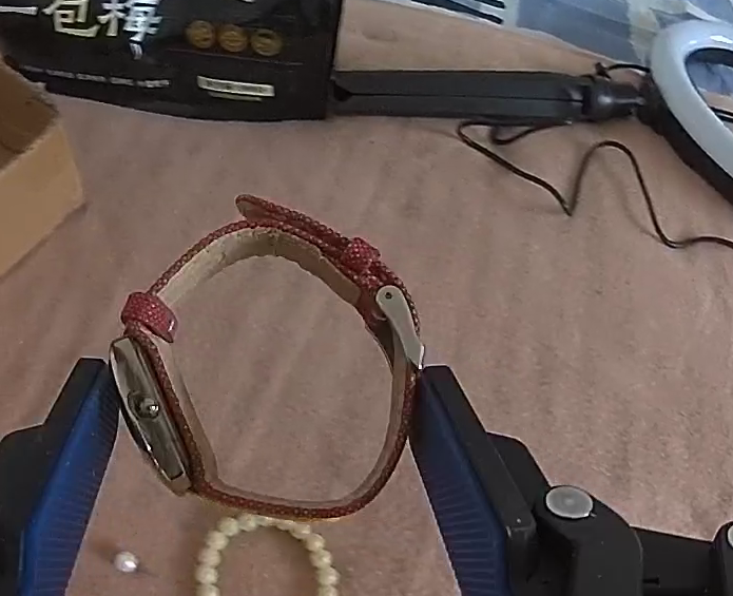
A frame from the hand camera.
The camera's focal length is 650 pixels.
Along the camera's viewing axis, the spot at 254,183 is 14 inches out.
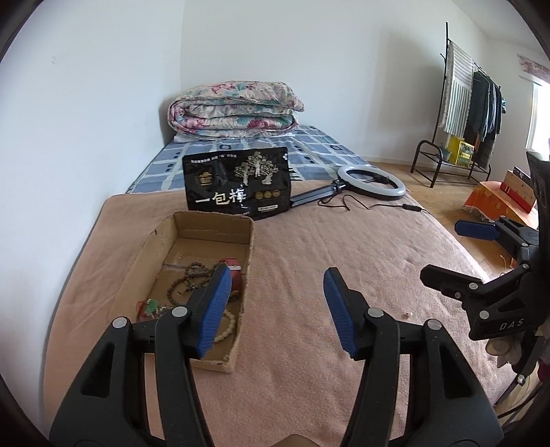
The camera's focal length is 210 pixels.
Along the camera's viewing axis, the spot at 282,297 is 12 inches out.
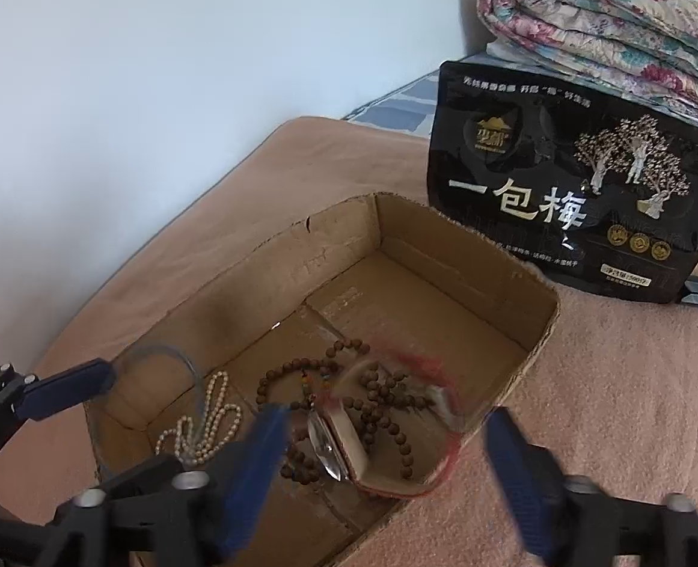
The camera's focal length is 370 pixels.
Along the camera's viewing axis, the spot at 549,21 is 25 inches out.
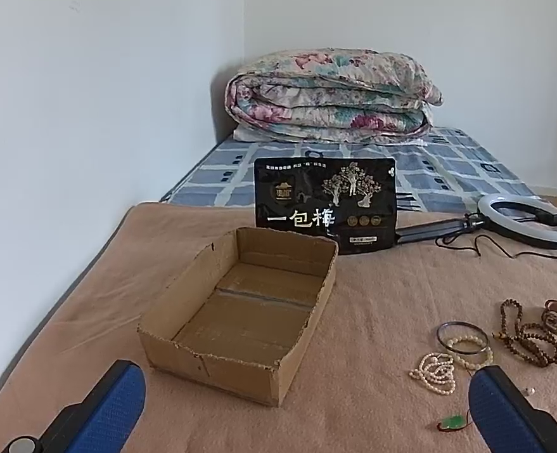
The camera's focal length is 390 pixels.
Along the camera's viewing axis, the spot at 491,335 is 17 inches out.
